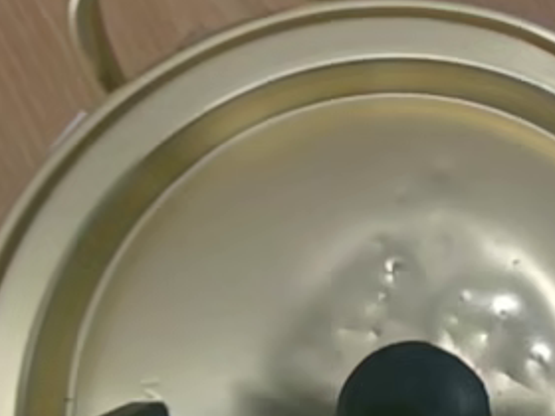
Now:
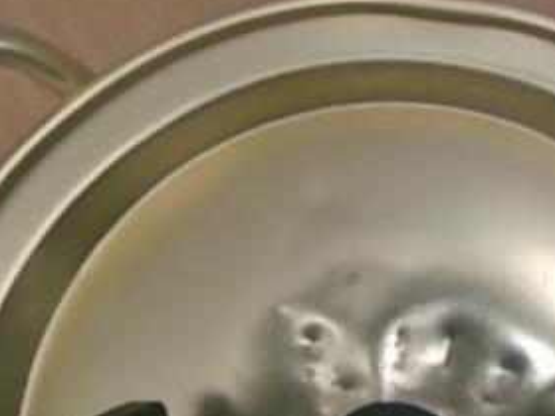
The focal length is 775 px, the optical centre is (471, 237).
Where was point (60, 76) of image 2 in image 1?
out of view
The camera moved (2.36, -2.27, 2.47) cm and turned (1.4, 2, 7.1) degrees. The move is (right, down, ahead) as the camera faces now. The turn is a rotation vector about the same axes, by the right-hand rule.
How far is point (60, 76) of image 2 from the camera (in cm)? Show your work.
Match in image 1: out of view, so can't triangulate
Estimated depth ~ 13.3 cm
